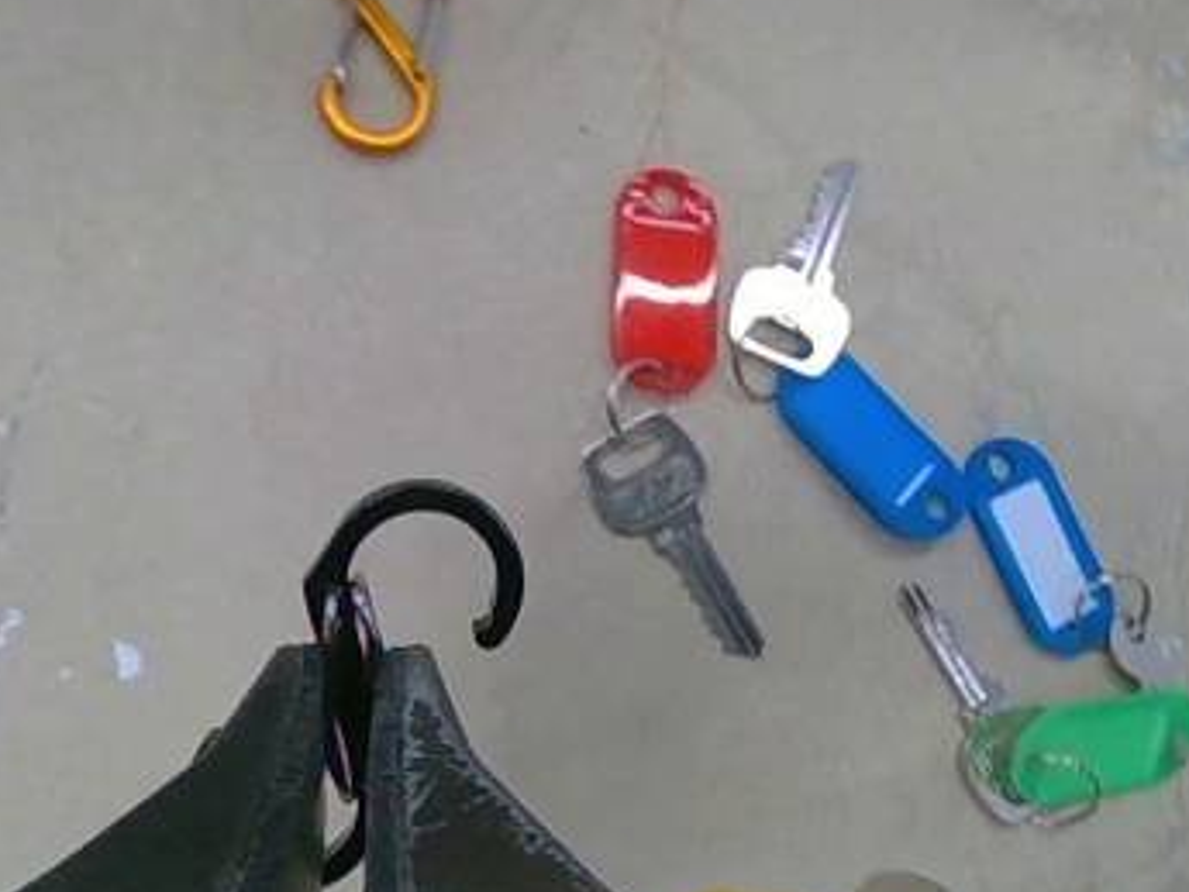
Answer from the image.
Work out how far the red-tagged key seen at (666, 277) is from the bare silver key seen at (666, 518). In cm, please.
5.0 centimetres
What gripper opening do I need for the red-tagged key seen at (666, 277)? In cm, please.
2.3 centimetres
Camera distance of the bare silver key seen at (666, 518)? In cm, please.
26.9 centimetres
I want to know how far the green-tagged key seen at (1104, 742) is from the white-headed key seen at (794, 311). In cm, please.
10.8 centimetres
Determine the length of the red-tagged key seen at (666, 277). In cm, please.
4.9 centimetres
